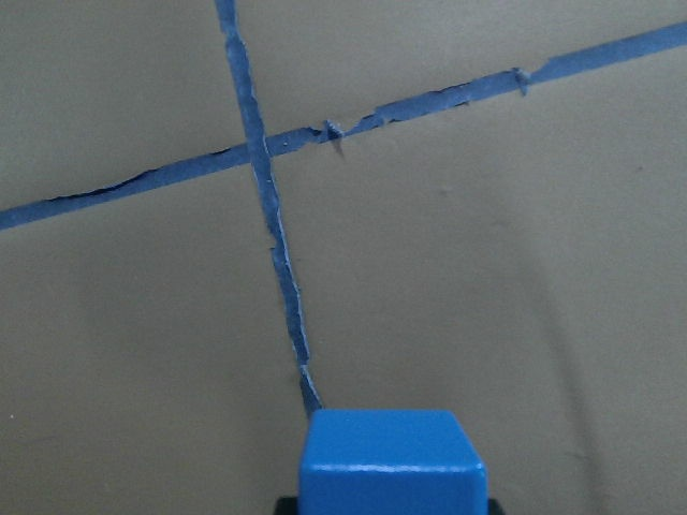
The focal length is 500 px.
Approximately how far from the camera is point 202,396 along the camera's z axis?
0.778 feet

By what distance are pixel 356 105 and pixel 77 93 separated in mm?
146

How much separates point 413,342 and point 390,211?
0.06m

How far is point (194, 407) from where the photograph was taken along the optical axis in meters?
0.24

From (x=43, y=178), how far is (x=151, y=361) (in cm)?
11.1

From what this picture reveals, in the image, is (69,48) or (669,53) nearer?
(669,53)

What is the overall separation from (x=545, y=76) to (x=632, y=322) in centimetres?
11.3

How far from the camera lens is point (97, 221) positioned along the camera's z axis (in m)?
0.25

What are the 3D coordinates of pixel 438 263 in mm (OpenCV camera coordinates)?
(42, 3, 224)

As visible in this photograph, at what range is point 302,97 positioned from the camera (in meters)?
0.24

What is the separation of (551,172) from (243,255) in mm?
145

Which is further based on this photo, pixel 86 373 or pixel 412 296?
pixel 86 373

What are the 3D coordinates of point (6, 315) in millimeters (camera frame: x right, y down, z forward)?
(-174, 31, 255)

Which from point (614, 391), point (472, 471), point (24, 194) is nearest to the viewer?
point (472, 471)

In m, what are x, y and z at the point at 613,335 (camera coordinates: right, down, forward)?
(0.114, 0.034, 0.211)

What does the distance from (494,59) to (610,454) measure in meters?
0.18

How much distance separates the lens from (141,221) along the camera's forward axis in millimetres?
246

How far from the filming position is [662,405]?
20.7cm

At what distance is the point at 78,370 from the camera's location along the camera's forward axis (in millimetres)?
247

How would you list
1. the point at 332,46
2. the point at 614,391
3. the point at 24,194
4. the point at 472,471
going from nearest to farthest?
1. the point at 472,471
2. the point at 614,391
3. the point at 332,46
4. the point at 24,194

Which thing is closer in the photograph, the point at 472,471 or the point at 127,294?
the point at 472,471

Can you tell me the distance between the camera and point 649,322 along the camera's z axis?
0.687 ft

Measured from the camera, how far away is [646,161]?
0.21 m
